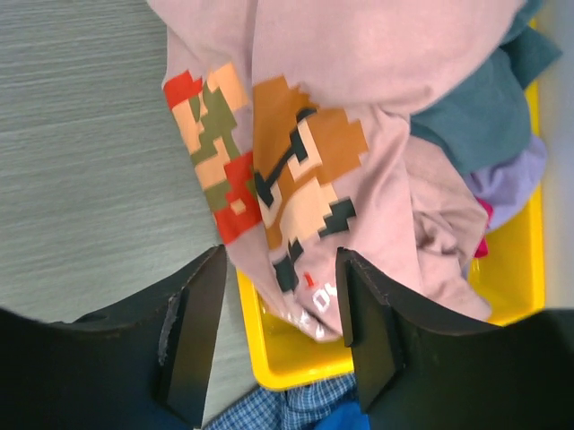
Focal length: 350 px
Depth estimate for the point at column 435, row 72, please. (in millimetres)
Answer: Approx. 182 millimetres
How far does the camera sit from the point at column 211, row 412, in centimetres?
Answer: Approx. 31.4 centimetres
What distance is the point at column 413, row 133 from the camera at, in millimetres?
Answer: Approx. 231 millimetres
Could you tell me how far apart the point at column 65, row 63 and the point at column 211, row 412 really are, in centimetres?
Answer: Approx. 31.3 centimetres
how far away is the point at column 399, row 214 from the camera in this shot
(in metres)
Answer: Approx. 0.223 metres
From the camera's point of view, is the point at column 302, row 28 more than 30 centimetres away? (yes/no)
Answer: No
